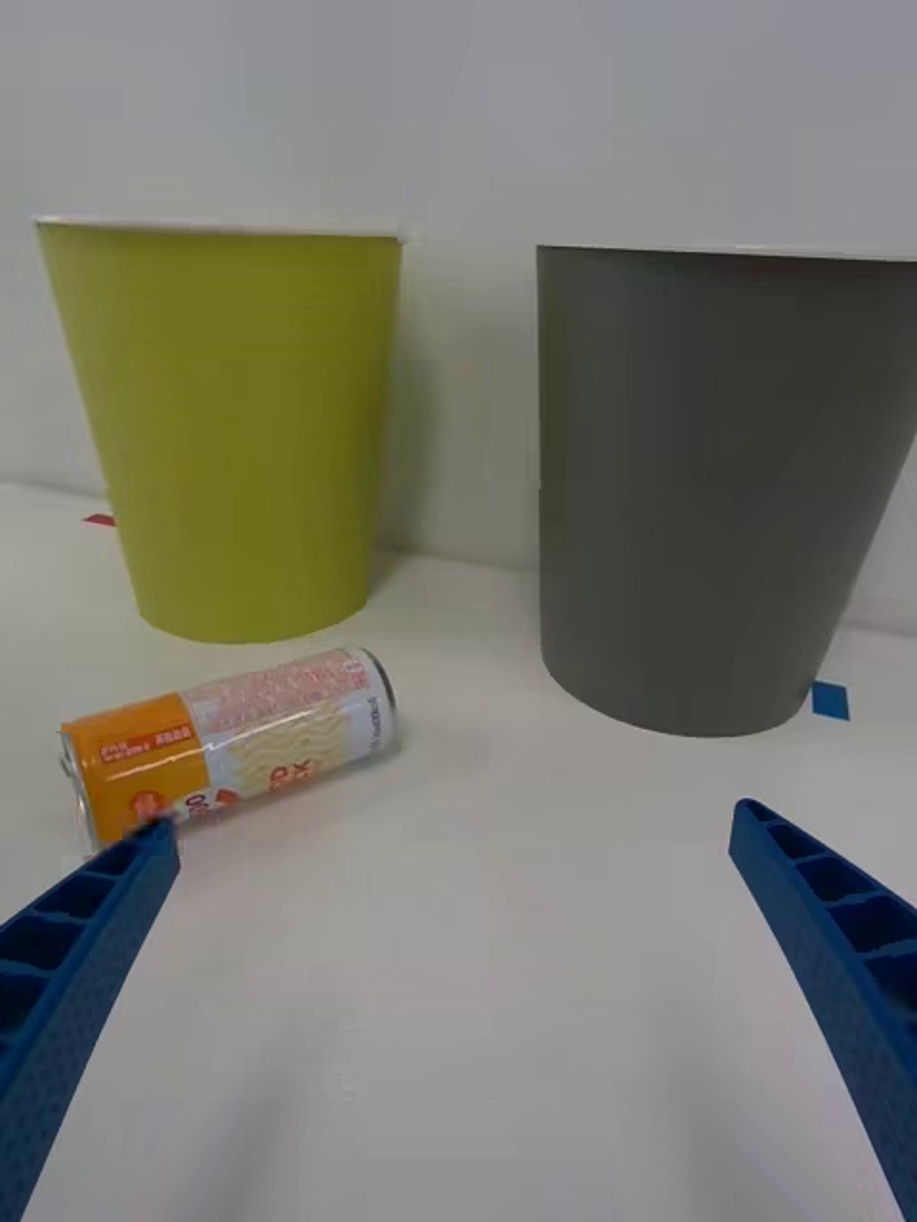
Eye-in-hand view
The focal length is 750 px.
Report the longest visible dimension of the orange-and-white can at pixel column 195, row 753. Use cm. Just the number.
13.0
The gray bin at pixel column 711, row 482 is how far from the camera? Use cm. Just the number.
32.0
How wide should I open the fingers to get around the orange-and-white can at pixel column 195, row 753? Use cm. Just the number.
5.0
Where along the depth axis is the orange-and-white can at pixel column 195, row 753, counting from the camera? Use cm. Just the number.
29.3
